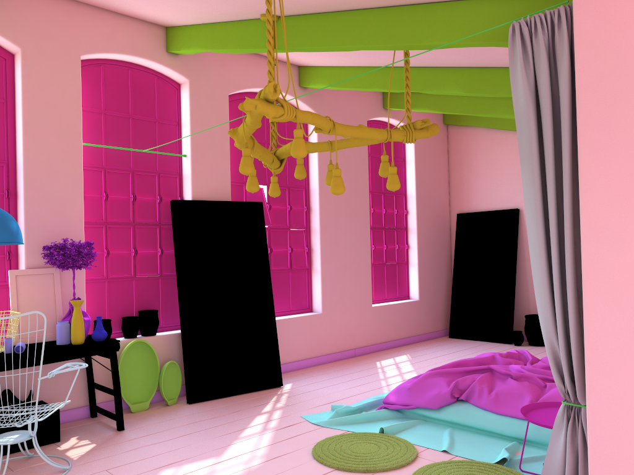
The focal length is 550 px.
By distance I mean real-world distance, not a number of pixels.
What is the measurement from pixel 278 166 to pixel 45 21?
108 inches

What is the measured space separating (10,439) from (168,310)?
2.51 m

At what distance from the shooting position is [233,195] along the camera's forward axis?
6979 millimetres

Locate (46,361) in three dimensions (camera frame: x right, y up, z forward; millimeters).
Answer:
(-2230, -970, 4520)

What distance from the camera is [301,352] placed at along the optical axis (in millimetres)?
7411

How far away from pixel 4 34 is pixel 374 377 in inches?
210

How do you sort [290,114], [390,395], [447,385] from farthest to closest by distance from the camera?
[390,395] > [447,385] > [290,114]

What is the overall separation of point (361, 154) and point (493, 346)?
366 cm

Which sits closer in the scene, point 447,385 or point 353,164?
point 447,385

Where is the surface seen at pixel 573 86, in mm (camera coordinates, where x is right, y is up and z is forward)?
(1322, 814, 2835)

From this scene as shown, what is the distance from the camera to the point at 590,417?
262cm

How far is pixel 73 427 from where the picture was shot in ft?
16.7

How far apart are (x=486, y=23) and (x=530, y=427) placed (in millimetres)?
3015

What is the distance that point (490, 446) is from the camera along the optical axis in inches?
170

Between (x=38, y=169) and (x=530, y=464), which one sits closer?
(x=530, y=464)

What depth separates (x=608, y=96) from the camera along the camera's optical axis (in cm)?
255

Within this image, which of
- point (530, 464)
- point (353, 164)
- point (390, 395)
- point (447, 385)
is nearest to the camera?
point (530, 464)

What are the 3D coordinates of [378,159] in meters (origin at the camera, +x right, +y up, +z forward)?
(1.01, 1.38, 9.03)

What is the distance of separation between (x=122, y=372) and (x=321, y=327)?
2911mm

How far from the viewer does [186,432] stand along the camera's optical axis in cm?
487

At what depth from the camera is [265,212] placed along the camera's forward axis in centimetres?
729

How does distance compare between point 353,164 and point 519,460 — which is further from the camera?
point 353,164

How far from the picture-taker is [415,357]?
7.93m
